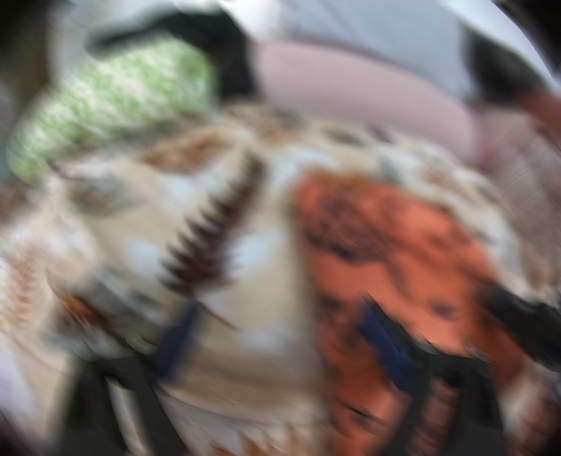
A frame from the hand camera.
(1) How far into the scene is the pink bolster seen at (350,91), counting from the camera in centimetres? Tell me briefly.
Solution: Somewhere near 34.0 cm.
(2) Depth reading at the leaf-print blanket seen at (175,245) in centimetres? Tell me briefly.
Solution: Somewhere near 18.9 cm.
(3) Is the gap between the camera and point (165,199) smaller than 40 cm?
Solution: yes
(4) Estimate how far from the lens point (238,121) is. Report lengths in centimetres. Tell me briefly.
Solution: About 34.3 cm from the camera.
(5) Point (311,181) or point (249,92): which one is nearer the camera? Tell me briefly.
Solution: Point (311,181) is nearer.
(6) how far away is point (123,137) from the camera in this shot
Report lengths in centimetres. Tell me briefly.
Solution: The camera is 27.6 cm from point (123,137).
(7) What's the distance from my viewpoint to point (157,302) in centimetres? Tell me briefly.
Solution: Estimated at 14.9 cm.
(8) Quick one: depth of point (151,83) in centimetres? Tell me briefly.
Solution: It's roughly 21.6 cm from the lens.
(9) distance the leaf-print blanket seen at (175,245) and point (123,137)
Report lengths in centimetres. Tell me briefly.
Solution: It's about 27.7 cm.
